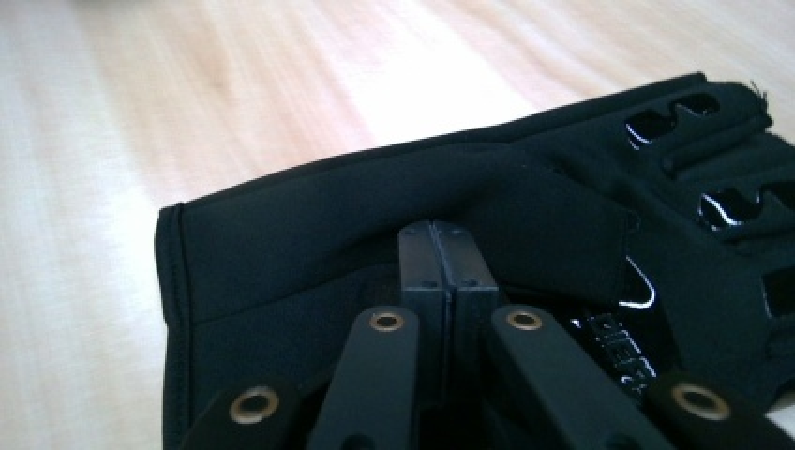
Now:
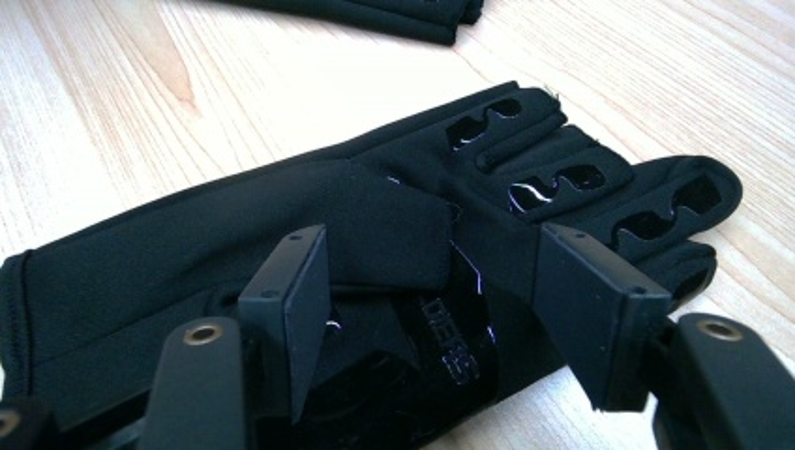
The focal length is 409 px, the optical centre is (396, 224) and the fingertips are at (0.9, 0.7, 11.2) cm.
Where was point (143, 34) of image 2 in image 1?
[179, 13]
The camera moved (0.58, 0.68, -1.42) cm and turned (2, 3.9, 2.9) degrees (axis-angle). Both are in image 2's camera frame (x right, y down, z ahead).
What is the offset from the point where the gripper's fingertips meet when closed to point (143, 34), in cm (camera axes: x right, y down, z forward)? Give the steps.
Match in image 1: (179, 13)
Lens distortion: small
With the camera's turn undone = (179, 13) rotated by (-2, -3.9, -2.9) degrees = (136, 35)
Parallax in x = 136 − 143 = -7 px, too small to triangulate
Depth ≈ 18.4 cm
Right of the camera = (x − centre x) × depth / focal length = (143 − 396) × 18.4 / 409 = -11.4 cm
Down from the camera = (y − centre y) × depth / focal length = (34 − 224) × 18.4 / 409 = -8.5 cm
From the fingertips = (right, down, depth) − fingertips = (-11.4, -8.5, 18.4) − (0.9, 0.7, 11.2) = (-12.3, -9.2, 7.2) cm
Is that point where the fingertips would close? no
